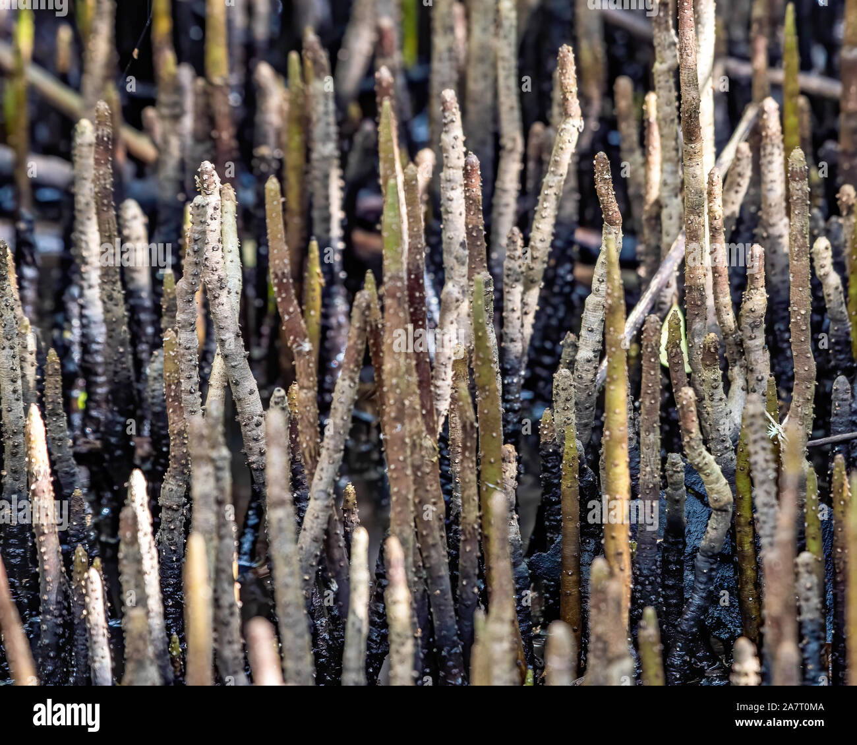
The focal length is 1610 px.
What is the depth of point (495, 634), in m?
0.512
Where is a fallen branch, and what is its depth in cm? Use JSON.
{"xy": [678, 245], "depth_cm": 72.8}
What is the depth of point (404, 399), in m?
0.570
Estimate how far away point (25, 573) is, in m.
0.666
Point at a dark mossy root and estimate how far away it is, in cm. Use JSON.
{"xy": [650, 475], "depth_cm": 60.7}
